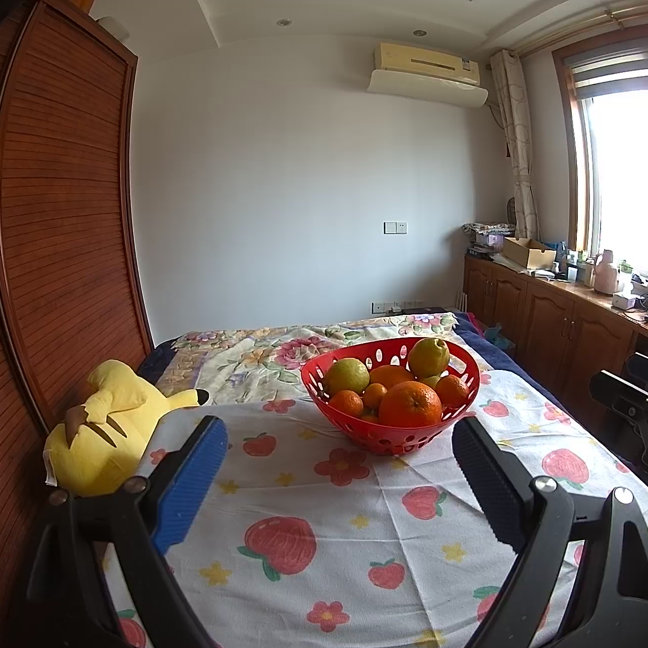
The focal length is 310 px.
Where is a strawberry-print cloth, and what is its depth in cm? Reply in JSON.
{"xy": [334, 530], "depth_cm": 28.2}
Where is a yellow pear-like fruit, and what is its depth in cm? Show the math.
Pixel: (428, 355)
Edge pixels: (407, 358), (450, 358)
Apparent span = 450 − 407 = 43 px
Real span ≈ 6.4 cm
Depth = focal length × real span ÷ apparent span = 310 × 6.4 ÷ 43 = 46.1 cm
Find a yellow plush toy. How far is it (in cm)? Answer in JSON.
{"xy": [112, 429], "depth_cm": 50.4}
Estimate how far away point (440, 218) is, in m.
2.129
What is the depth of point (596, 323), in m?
1.076
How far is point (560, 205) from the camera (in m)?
1.540
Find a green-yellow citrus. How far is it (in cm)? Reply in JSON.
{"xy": [347, 375], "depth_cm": 42.2}
